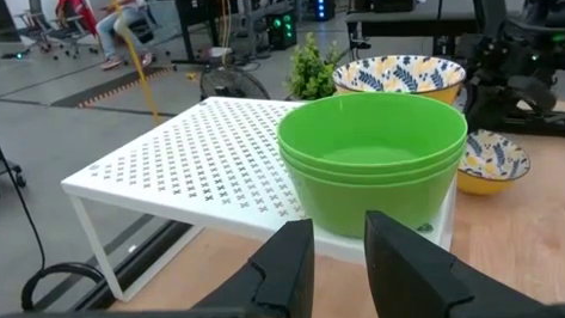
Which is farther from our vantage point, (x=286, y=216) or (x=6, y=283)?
(x=6, y=283)

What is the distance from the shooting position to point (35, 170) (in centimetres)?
274.7

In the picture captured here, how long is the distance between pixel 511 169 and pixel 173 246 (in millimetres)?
460

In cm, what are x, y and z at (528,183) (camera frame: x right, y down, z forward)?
(35.5, 3.5, 53.9)

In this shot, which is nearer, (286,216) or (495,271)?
(286,216)

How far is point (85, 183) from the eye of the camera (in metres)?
0.35

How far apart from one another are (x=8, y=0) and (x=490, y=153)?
6471 mm

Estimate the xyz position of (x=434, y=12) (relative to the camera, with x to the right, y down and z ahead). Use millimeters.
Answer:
(419, -403, 1041)

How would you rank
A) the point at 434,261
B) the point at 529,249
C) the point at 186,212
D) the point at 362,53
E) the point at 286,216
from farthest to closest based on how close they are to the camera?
1. the point at 362,53
2. the point at 529,249
3. the point at 186,212
4. the point at 286,216
5. the point at 434,261

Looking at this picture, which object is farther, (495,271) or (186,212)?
(495,271)

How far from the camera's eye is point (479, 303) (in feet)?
0.19

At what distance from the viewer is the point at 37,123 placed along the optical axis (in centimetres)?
357.0

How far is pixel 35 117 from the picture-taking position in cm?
374.9

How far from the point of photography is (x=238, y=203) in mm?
296

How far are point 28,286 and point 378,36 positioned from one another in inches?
57.41

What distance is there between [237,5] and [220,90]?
2.20m

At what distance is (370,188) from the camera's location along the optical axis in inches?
8.29

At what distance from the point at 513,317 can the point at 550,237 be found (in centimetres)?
49.8

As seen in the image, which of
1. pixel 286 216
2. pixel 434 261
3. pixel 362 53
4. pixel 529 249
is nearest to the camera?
pixel 434 261

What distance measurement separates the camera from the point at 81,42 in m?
5.65

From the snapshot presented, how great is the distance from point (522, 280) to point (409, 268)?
407mm

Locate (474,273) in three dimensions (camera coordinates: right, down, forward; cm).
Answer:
(3.4, 2.0, 6.7)

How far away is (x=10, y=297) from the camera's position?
65.83 inches
